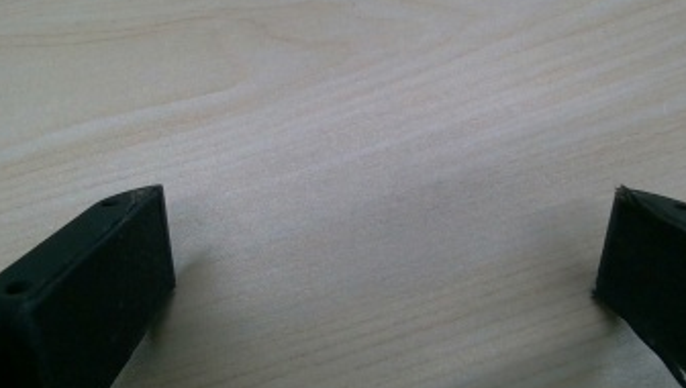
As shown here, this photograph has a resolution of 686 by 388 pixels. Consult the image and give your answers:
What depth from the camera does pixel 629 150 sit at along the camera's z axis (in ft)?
0.362

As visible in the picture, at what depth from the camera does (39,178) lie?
0.110 meters

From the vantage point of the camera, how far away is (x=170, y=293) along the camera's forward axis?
0.097 m

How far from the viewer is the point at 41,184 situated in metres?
0.109

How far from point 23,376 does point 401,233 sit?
7.2 cm

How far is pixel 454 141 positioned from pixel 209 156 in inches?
2.45

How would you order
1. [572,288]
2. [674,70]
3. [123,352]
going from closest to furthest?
1. [123,352]
2. [572,288]
3. [674,70]

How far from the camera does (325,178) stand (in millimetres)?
108

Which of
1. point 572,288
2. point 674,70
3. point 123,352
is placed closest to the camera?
point 123,352

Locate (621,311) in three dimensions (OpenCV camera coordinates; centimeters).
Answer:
(5.6, 2.4, 8.9)

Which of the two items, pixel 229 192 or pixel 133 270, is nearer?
pixel 133 270

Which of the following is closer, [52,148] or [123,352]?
[123,352]

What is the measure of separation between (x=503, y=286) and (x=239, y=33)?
99 mm

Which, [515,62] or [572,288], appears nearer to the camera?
[572,288]

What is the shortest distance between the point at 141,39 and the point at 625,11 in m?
0.145

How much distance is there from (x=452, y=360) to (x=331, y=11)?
10.1cm

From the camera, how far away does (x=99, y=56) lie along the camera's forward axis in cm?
12.6

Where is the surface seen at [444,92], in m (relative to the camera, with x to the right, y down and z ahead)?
(0.027, -0.027, 0.119)

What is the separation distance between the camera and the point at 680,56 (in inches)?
4.84

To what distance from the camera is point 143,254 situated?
0.250 ft

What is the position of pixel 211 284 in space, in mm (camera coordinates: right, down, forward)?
(-29, 20, 98)

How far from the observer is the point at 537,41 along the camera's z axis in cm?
12.6

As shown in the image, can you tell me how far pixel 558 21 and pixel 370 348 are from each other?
0.108 meters
